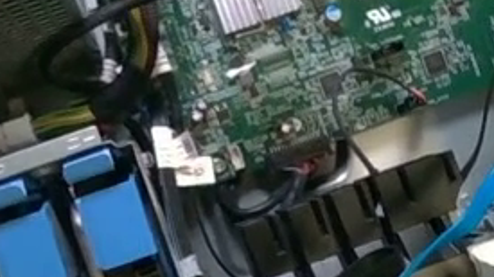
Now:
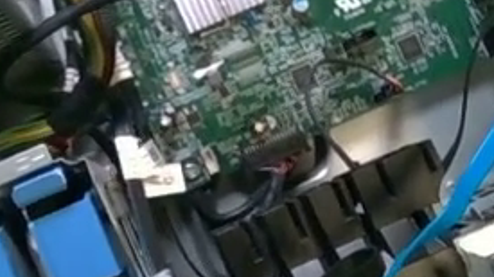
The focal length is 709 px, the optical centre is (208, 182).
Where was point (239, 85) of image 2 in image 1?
[269, 87]
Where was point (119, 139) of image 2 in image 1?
[155, 129]
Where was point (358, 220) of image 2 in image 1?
[377, 222]
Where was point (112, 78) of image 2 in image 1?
[153, 70]
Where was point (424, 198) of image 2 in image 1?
[442, 206]
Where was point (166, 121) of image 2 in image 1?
[197, 116]
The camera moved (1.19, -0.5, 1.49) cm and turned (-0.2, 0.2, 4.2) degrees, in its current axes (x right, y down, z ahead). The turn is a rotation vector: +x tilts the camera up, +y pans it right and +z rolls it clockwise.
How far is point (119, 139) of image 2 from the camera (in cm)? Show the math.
Same point in image 1: (155, 129)
Lens distortion: small
With the camera's turn undone = (155, 129) rotated by (0.2, -0.2, -4.2) degrees = (149, 131)
Parallax in x = 149 - 119 = 30 px
Pixels from centre = 149 - 208 = -59 px
Depth = (focal length * move right - pixels from centre * move ahead) / parallax = (709 * 1.19 - (-59) * 1.49) / 30 = (843.71 - (-87.91)) / 30 = 931.62 / 30 = 31.1 cm
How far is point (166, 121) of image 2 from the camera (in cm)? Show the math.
Same point in image 1: (197, 116)
Lens distortion: small
With the camera's turn undone = (197, 116) rotated by (0.2, -0.2, -4.2) degrees = (190, 115)
Parallax in x = 190 - 166 = 24 px
Pixels from centre = 190 - 208 = -18 px
Depth = (focal length * move right - pixels from centre * move ahead) / parallax = (709 * 1.19 - (-18) * 1.49) / 24 = (843.71 - (-26.82)) / 24 = 870.53 / 24 = 36.3 cm
